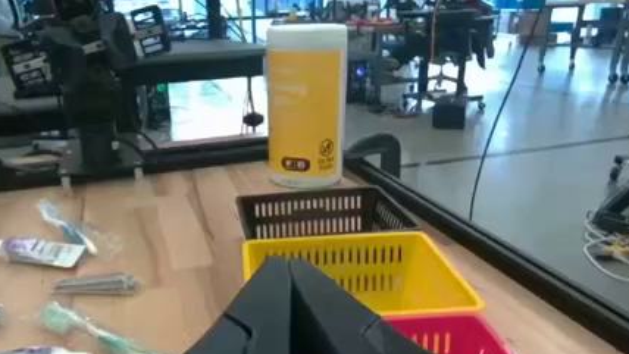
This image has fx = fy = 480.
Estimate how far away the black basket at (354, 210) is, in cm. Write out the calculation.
True span: about 15.9 cm
Edge pixels: (241, 217), (400, 207)
Span in the image = sqrt((400 - 241)^2 + (217 - 207)^2) = 159 px
Depth = focal length * true span / span in the image = 480 * 15.9 / 159 = 48.0 cm
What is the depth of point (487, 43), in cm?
396.8
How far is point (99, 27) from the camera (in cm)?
54.7
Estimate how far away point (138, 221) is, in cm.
57.7
